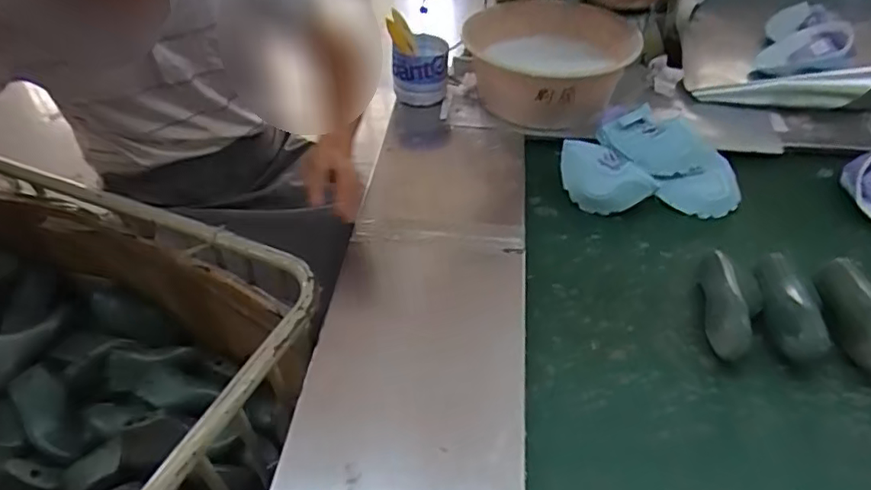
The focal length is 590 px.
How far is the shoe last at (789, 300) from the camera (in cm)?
72.0
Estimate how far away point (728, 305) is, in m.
0.71
